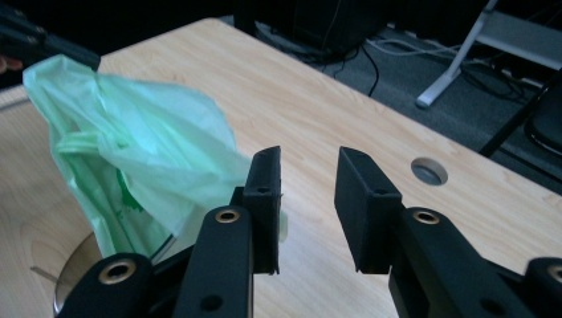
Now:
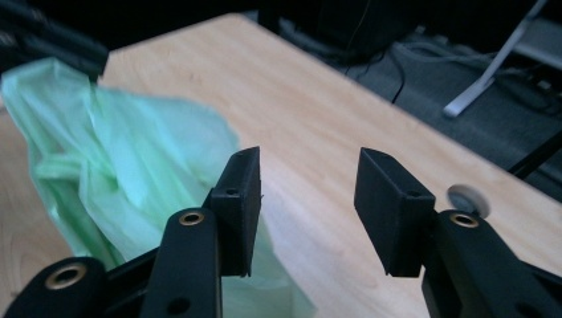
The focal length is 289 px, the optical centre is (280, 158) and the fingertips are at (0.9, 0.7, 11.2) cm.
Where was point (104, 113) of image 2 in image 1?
[109, 97]
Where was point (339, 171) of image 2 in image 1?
[317, 153]
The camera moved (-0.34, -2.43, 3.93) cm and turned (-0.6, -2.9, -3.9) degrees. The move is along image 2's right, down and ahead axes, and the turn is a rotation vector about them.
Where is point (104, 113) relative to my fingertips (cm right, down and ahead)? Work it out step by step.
In image 1: (109, 97)
Lens distortion: small
Corrected for the turn = (109, 97) rotated by (0.6, 2.9, 3.9) degrees = (132, 85)
Disparity in x = 132 - 104 = 28 px
Pixels from centre = 132 - 280 = -148 px
Depth = (focal length × move right - pixels from centre × move ahead) / disparity = (289 × (-0.34) - (-148) × 3.93) / 28 = (-98.26 - (-581.64)) / 28 = 483.38 / 28 = 17.3 cm
Right of the camera ≈ -10.7 cm
Down from the camera ≈ -2.7 cm
Offset = (right, down, depth) - fingertips = (-10.7, -2.7, 17.3) - (0.9, 0.7, 11.2) = (-11.6, -3.4, 6.1) cm
Would the fingertips close on that exact spot? no
